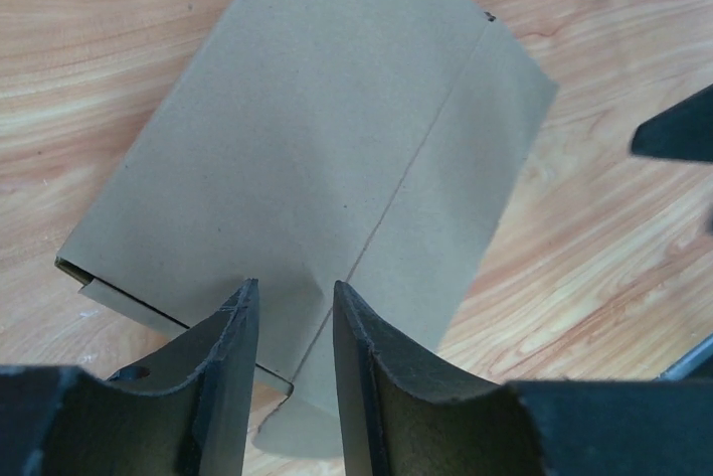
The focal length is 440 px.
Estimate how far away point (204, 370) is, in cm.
7.5
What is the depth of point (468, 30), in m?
0.182
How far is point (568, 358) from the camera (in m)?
0.274
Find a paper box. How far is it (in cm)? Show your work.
Location: (318, 169)
Opposite edges: (174, 87), (464, 291)
Size in the image = √((464 − 174)² + (291 − 87)²) = 355 px
Real size ≈ 13.6 cm
Distance from the camera = focal length × real size ÷ size in the image = 440 × 13.6 ÷ 355 = 16.9 cm
